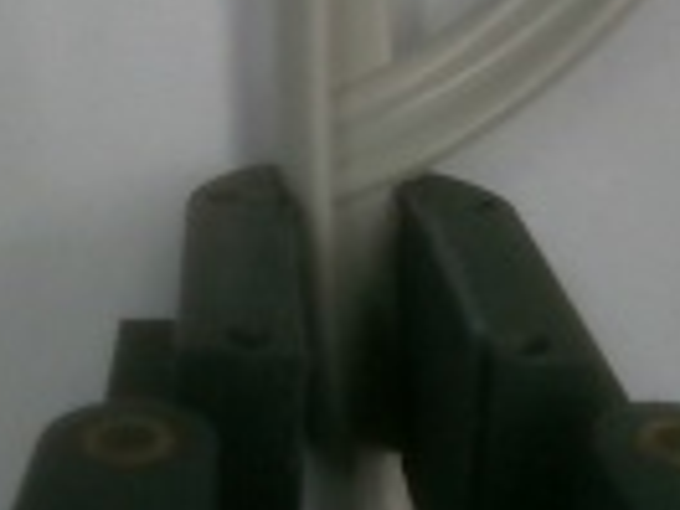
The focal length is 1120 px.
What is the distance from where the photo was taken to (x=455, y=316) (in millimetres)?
79

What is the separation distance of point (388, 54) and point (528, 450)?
0.114 ft

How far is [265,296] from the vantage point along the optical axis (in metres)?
0.075

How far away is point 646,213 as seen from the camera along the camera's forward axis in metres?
0.096

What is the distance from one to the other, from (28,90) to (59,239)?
0.040 ft

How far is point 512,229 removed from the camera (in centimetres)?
8.6

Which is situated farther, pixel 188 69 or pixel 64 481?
pixel 188 69

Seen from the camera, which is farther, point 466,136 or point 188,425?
point 466,136

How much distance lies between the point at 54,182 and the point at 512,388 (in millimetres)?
39

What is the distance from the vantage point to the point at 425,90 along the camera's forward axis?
9.1 cm

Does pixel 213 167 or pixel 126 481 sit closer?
pixel 126 481

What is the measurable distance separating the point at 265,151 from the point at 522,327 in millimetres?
27

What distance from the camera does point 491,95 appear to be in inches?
3.60

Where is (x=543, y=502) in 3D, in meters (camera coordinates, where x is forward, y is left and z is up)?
(0.075, -0.013, -0.016)

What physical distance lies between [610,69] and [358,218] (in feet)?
0.081

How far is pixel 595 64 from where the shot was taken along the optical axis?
0.095 m

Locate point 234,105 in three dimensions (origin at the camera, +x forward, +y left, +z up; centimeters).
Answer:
(8.9, 0.9, 1.2)

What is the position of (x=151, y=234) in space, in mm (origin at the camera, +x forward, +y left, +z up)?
(89, 15, 2)

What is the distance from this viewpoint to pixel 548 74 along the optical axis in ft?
0.303

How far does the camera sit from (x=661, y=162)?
9.6cm
